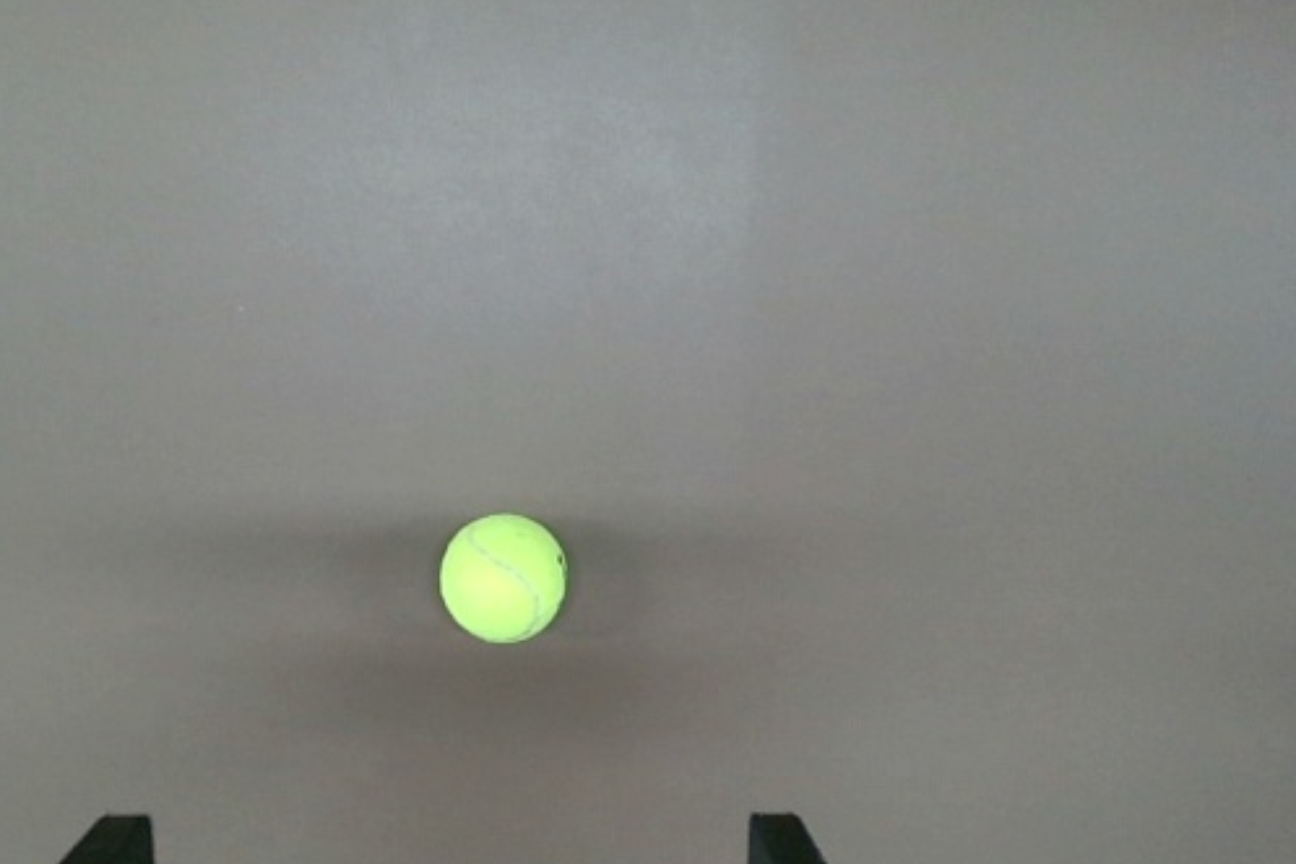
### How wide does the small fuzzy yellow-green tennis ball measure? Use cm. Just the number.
6.0

